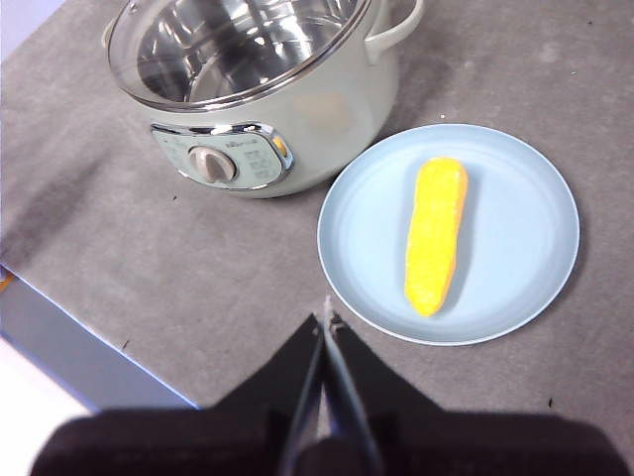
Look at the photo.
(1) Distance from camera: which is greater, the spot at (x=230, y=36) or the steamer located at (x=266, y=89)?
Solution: spot at (x=230, y=36)
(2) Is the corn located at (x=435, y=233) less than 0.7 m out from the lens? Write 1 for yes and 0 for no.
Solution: 1
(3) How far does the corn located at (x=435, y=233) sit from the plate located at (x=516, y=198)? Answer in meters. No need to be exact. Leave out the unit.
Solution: 0.09
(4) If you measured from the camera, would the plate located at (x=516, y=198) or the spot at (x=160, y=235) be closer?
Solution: plate located at (x=516, y=198)
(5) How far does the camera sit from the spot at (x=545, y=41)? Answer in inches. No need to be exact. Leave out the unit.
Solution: 18
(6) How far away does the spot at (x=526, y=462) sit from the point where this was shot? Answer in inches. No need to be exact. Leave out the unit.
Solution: 2
